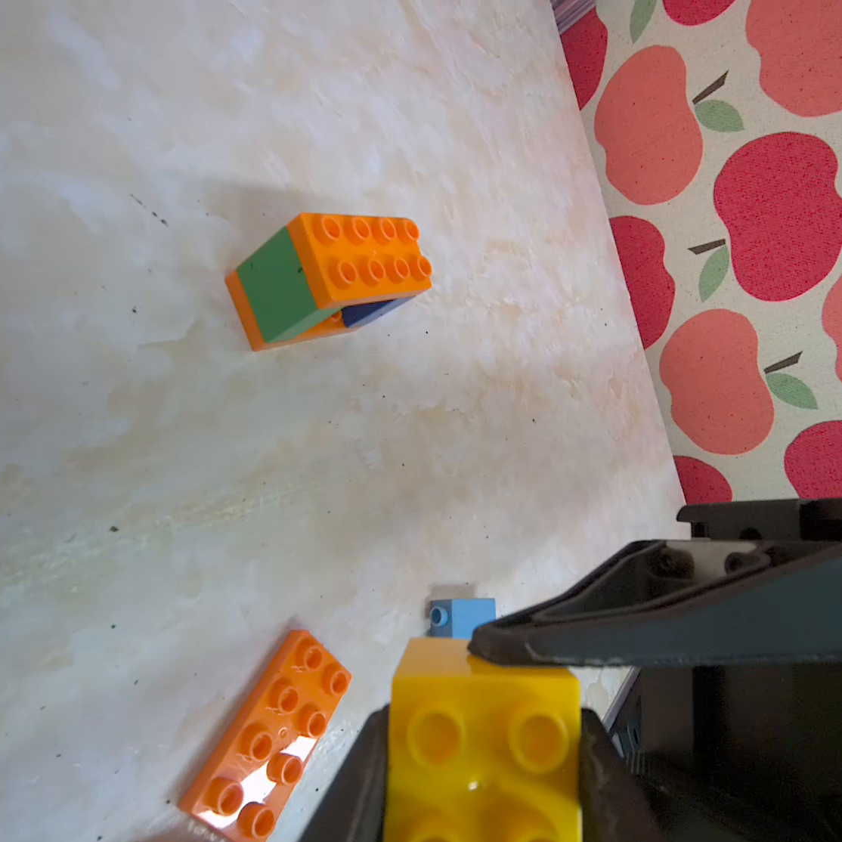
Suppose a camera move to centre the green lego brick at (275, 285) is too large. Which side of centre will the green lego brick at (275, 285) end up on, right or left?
Right.
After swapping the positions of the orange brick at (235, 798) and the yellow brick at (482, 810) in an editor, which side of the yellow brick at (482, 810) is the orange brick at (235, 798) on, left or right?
Right.
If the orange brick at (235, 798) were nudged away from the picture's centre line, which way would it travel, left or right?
Left.
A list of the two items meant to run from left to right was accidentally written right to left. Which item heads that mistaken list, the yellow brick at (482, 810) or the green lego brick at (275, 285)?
The yellow brick.
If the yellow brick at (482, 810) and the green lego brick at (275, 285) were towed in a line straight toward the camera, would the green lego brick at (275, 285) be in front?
No.
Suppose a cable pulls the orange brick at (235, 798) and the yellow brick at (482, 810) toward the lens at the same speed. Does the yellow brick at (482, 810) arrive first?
Yes.
